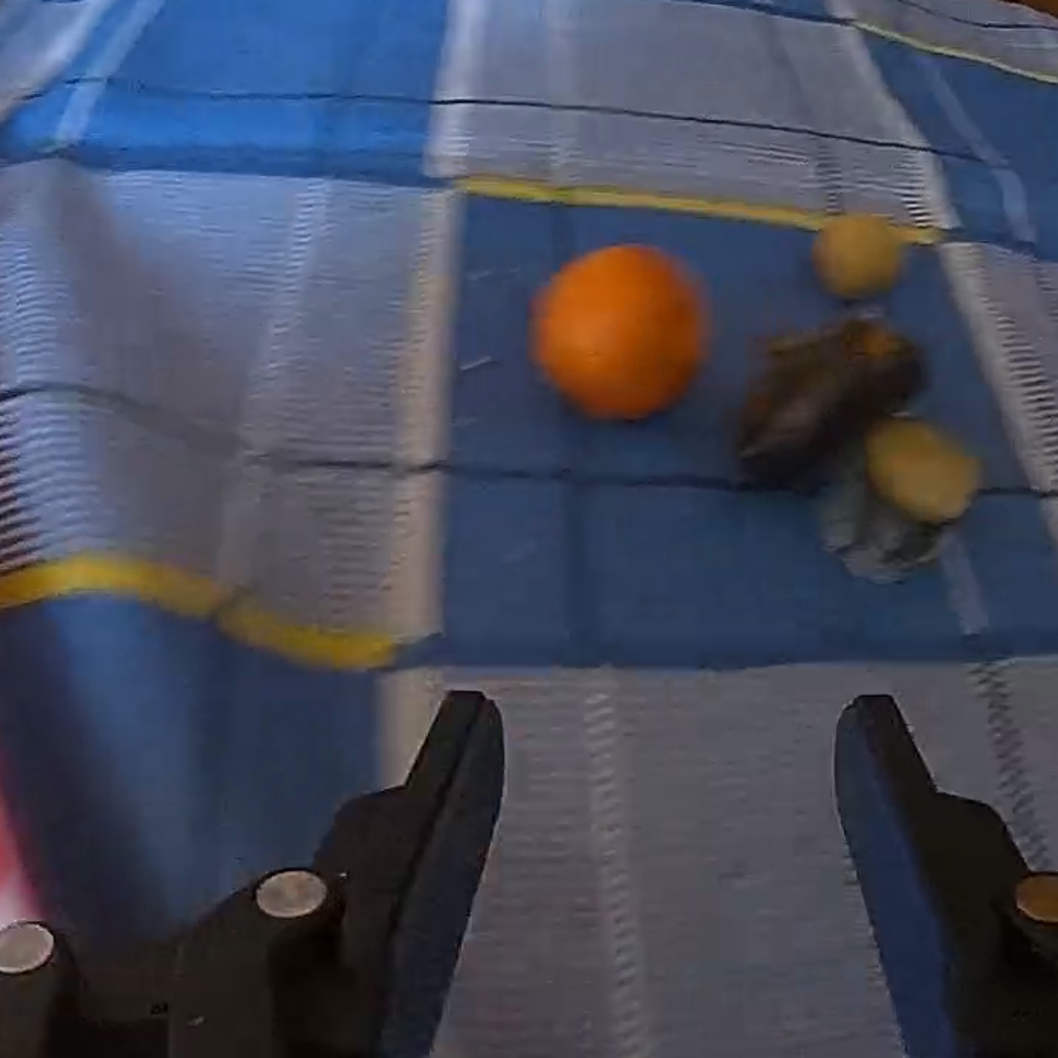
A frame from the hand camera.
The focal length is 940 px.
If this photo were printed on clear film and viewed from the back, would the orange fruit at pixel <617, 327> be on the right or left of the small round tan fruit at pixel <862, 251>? Right.
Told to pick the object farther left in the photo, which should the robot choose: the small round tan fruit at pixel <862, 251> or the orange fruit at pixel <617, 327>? The orange fruit.
